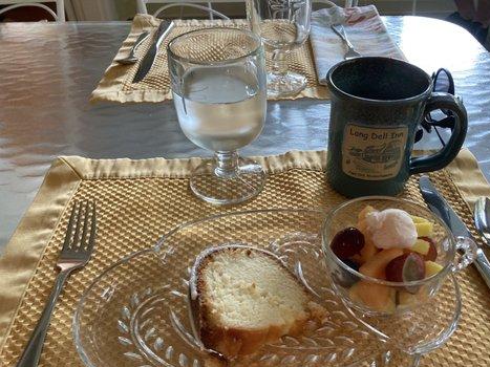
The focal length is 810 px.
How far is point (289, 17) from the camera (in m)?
0.832
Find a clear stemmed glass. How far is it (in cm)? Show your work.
Location: (220, 107)
Edges: (212, 29), (231, 203)
Apparent size = √((231 - 212)² + (203 - 29)²) = 175 px
Actual size ≈ 14.5 cm
Distance = focal length × actual size / apparent size = 810 × 14.5 / 175 = 67.1 cm
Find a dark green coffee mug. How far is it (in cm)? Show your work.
Location: (383, 125)
Edges: (359, 195), (405, 62)
Apparent size = √((405 - 359)² + (195 - 62)²) = 141 px
Actual size ≈ 11.4 cm
Distance = focal length × actual size / apparent size = 810 × 11.4 / 141 = 65.5 cm
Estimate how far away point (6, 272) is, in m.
0.605
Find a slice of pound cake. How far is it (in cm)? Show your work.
Location: (249, 300)
Edges: (195, 286), (322, 318)
Apparent size = √((322 - 195)² + (318 - 286)²) = 131 px
Actual size ≈ 9.3 cm
Distance = focal length × actual size / apparent size = 810 × 9.3 / 131 = 57.5 cm
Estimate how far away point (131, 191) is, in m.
0.691
